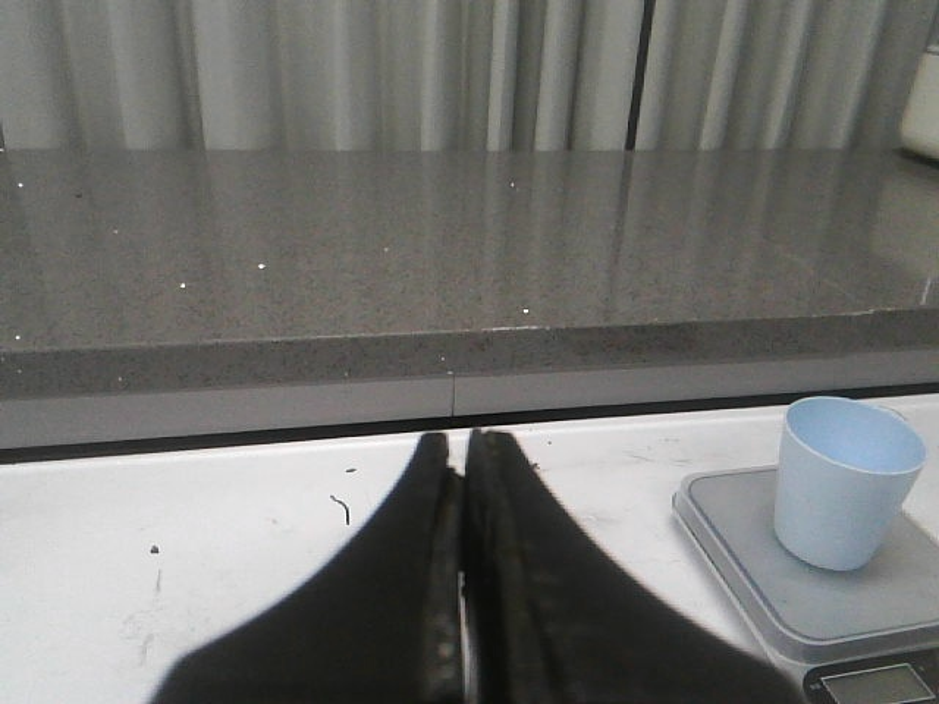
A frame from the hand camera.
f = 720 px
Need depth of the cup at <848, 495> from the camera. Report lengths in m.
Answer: around 0.398 meters
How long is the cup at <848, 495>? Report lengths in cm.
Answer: around 10.2 centimeters
